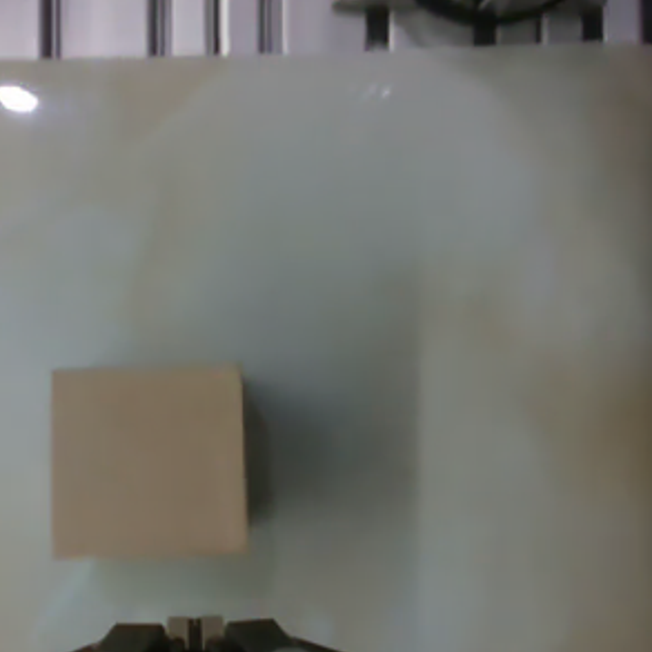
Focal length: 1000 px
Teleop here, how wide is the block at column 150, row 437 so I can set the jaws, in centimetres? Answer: about 5.8cm
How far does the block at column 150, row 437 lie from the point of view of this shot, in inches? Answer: about 12.0in
